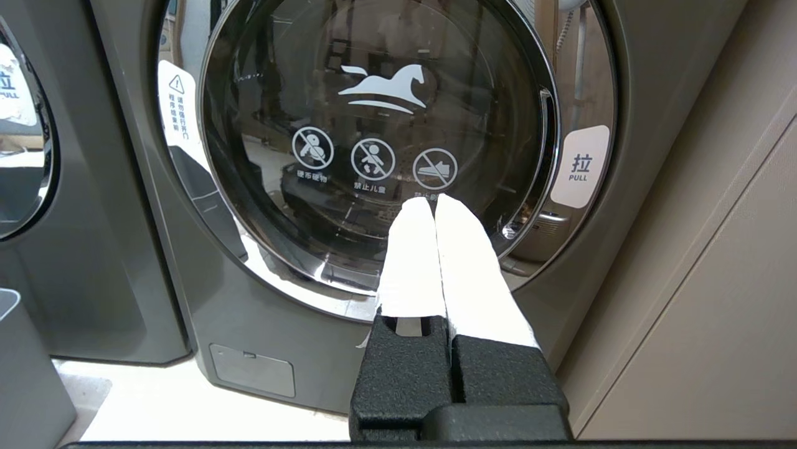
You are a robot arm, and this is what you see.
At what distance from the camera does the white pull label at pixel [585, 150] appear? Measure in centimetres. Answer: 44.6
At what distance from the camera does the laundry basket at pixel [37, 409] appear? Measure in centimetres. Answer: 63.6
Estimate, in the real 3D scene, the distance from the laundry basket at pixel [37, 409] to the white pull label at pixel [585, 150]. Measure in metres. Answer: 0.891
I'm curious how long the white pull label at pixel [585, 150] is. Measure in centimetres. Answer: 9.4
